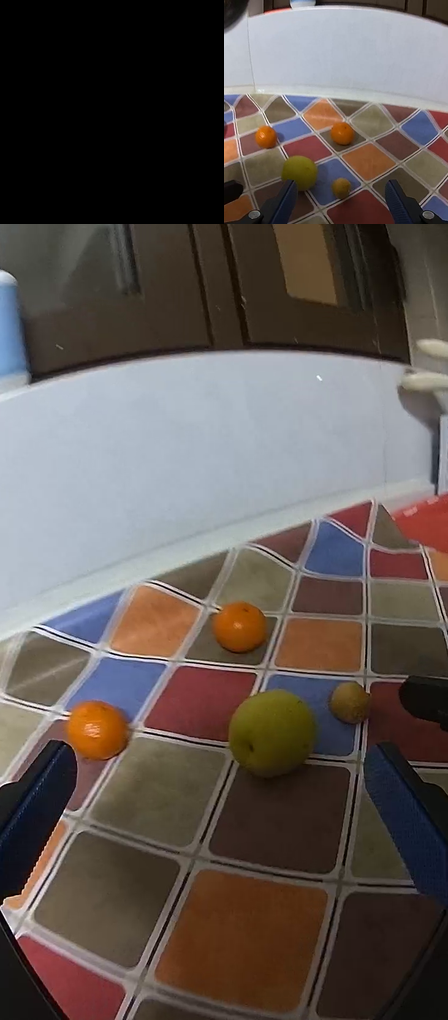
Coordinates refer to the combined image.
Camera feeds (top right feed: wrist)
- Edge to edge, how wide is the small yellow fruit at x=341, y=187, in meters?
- ~0.025 m
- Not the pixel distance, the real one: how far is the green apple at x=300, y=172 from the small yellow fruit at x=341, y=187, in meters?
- ~0.057 m
